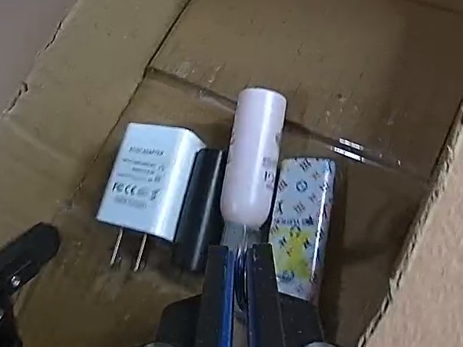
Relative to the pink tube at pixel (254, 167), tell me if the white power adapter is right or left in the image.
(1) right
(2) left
(2) left
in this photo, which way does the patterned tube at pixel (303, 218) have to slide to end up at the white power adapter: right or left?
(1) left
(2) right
(1) left
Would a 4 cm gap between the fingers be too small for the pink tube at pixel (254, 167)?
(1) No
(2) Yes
(1) No
